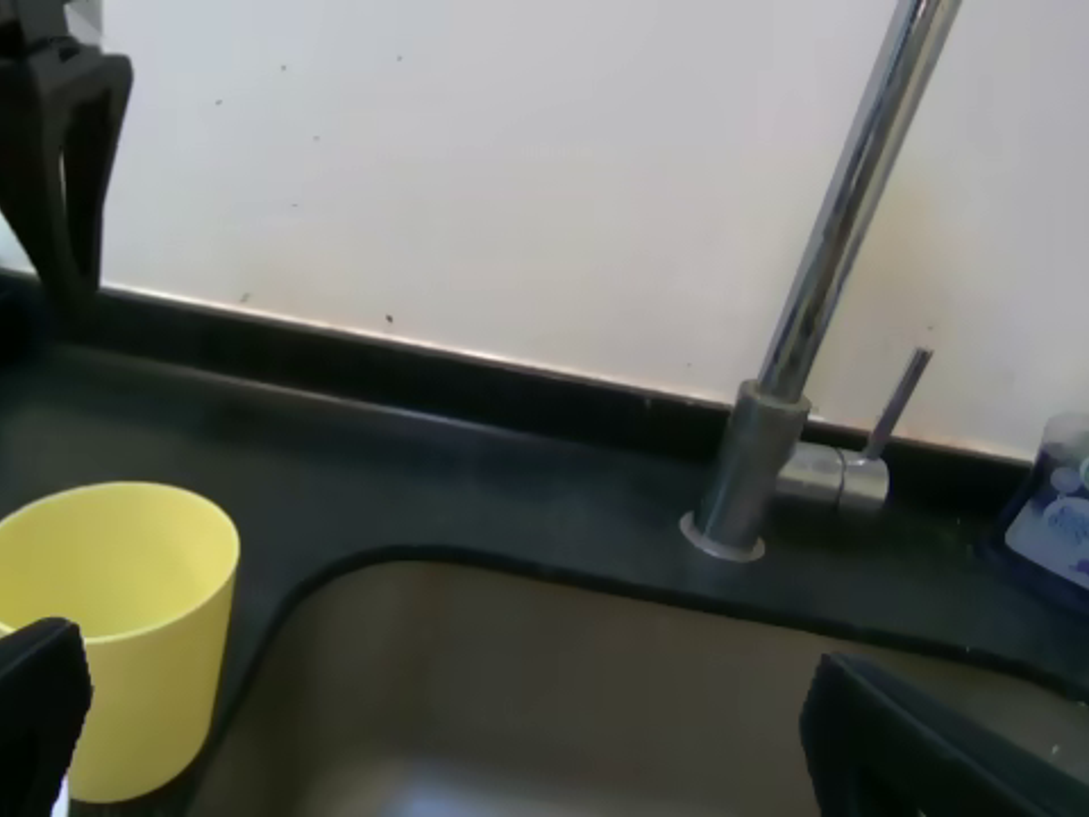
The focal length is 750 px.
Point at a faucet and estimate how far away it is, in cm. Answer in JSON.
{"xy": [763, 461], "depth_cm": 39.2}
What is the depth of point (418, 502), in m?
0.413
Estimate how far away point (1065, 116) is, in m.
0.414
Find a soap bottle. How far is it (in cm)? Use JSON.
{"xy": [1081, 541], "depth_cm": 41.1}
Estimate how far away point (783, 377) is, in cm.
38.3
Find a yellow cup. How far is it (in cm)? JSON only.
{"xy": [110, 557], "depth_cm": 26.2}
